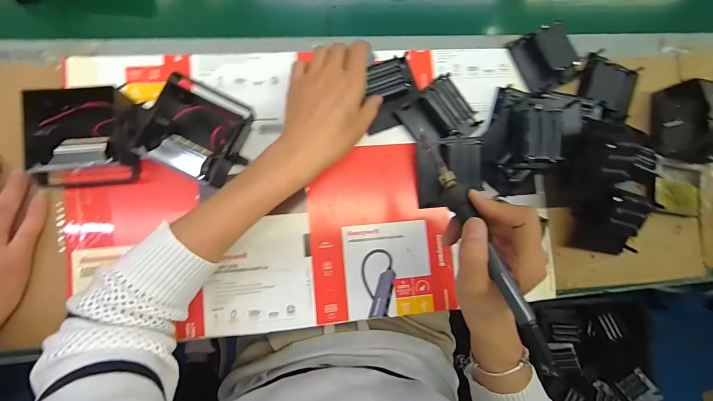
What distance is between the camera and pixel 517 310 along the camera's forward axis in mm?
243

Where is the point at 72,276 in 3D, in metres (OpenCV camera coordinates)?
(-0.298, 0.080, 0.339)

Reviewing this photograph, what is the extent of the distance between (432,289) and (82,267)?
1.254 feet

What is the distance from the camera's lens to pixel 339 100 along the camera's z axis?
0.295 metres

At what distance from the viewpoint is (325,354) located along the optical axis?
0.412 meters

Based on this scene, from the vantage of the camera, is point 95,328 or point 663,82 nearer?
point 95,328

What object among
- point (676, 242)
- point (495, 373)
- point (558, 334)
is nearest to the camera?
point (495, 373)

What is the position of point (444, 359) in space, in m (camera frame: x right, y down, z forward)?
(0.123, 0.222, 0.453)

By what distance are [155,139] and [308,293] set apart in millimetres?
229

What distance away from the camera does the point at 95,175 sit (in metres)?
0.352

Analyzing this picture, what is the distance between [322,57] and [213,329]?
0.308m

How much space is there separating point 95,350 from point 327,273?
20.7 centimetres

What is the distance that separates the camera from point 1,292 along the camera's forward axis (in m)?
0.311

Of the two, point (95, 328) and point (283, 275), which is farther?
point (283, 275)

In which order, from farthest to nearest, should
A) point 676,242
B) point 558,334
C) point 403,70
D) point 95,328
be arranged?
1. point 558,334
2. point 676,242
3. point 403,70
4. point 95,328

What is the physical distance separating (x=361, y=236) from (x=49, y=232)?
33.3 cm

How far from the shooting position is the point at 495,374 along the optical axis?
0.327 metres

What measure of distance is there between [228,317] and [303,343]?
0.379 ft

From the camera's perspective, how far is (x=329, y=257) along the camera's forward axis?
1.215 feet

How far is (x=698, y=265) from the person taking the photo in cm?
42.5

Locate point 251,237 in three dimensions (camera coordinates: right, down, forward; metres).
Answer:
(-0.118, 0.042, 0.363)

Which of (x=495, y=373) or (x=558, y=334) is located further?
(x=558, y=334)

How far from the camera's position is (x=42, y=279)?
1.119 feet
